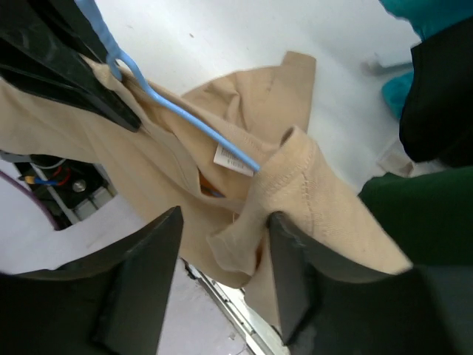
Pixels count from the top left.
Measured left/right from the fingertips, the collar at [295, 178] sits 1.4 inches to the right.
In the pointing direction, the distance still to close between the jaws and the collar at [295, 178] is 0.3 inches.
